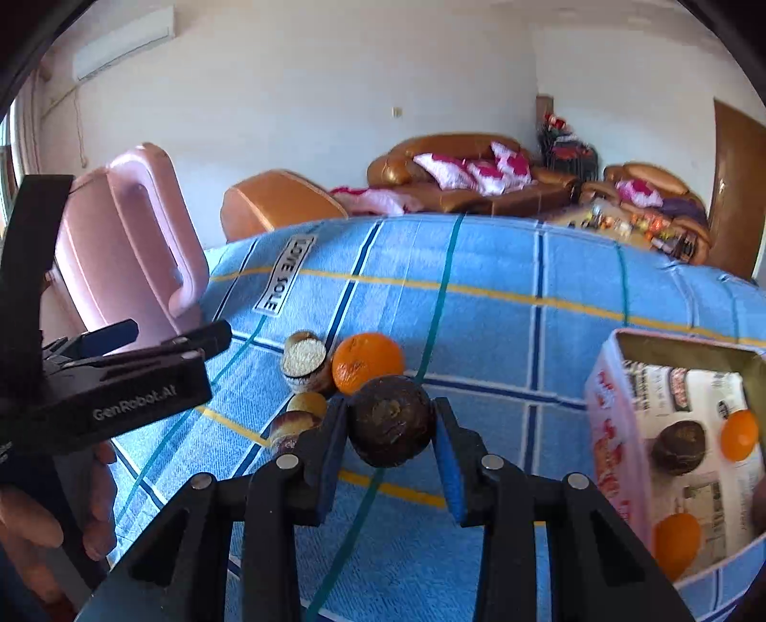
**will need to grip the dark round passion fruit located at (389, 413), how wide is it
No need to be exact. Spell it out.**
three centimetres

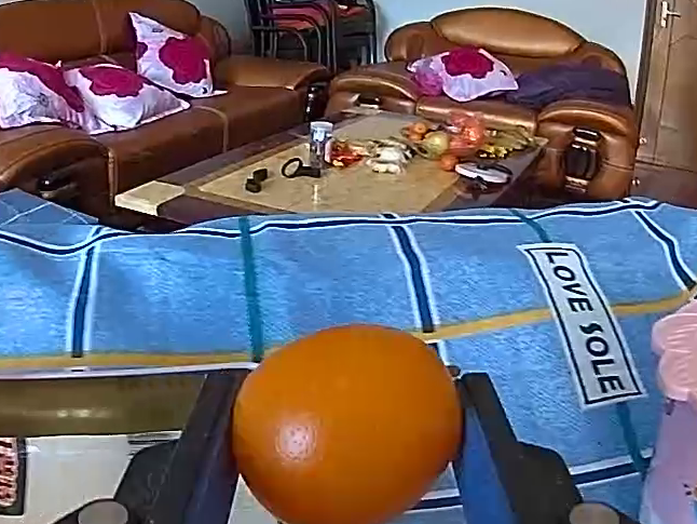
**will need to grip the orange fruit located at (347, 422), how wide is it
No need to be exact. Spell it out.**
four centimetres

